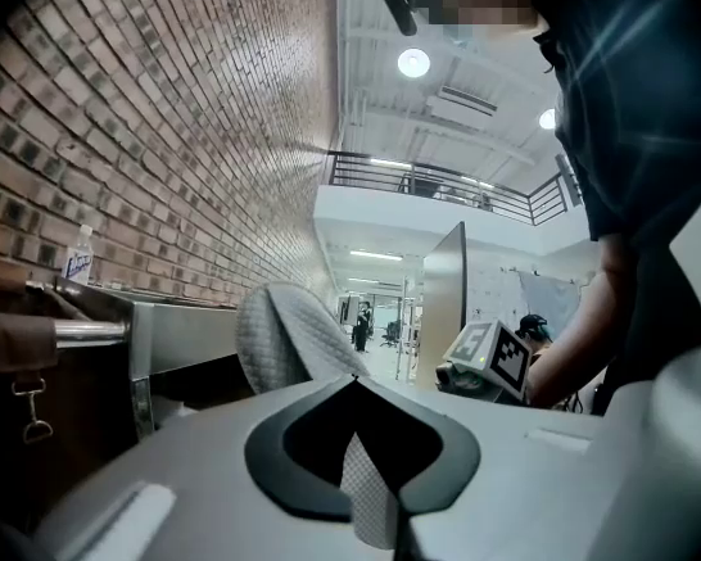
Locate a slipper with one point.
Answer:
(288, 338)

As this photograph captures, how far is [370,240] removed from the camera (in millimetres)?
3546

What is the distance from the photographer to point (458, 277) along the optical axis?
49.32 inches

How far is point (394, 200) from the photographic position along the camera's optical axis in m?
2.94

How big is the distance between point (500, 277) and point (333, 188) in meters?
2.69

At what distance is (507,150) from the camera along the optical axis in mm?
3442

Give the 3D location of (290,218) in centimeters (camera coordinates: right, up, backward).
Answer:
(-62.1, 64.3, -193.0)

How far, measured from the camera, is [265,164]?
46.60 inches

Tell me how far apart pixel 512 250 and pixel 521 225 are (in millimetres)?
697

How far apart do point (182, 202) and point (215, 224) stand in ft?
0.73

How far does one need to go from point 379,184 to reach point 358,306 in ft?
10.23

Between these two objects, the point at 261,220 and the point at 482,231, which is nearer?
the point at 261,220

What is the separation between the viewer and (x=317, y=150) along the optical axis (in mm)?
2458

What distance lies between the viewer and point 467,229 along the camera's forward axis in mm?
2899

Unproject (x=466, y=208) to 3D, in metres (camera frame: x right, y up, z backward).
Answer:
(2.021, 1.267, -2.980)

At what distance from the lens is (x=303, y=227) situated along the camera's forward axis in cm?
245.1

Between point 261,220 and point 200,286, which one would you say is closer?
point 200,286

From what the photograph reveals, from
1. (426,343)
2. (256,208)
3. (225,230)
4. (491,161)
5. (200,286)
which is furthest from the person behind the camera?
(491,161)
